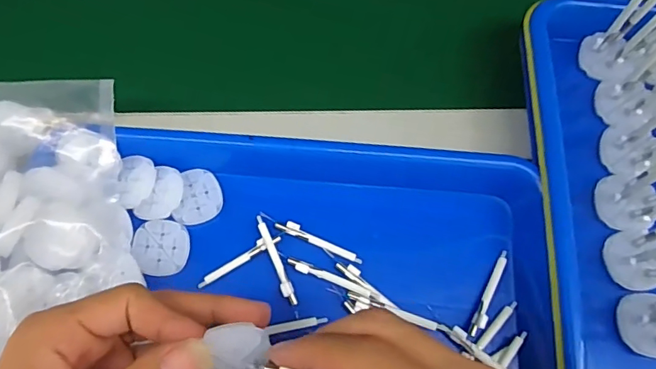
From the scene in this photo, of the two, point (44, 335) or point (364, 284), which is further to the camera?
point (364, 284)

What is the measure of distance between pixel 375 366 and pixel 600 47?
305 millimetres

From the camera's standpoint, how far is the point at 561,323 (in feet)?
0.94

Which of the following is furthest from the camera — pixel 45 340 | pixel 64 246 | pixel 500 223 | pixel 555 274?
pixel 500 223

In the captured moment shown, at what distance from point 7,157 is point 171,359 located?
193mm

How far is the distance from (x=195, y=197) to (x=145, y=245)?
0.04m

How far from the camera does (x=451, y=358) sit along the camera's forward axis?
18.8 cm

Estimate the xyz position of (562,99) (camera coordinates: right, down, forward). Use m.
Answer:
(0.167, -0.061, 0.379)

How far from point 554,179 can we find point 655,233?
6.0 cm

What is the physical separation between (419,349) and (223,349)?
0.08 m

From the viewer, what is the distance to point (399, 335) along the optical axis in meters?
0.19

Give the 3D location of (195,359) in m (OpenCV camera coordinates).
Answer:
(-0.050, 0.066, 0.180)

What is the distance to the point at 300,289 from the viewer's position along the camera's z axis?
303mm

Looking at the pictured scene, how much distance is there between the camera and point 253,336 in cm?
19.9

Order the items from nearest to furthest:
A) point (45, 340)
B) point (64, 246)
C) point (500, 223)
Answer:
point (45, 340) < point (64, 246) < point (500, 223)

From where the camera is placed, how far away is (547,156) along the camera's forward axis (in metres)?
0.32

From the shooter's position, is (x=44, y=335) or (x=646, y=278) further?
(x=646, y=278)

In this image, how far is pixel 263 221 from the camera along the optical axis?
31.5cm

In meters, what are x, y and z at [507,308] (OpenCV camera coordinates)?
(0.108, 0.076, 0.313)

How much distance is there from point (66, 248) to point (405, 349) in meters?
0.19

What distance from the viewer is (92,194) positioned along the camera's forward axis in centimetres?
28.2

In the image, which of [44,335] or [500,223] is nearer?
[44,335]

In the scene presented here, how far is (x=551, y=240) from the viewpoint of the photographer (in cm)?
30.2
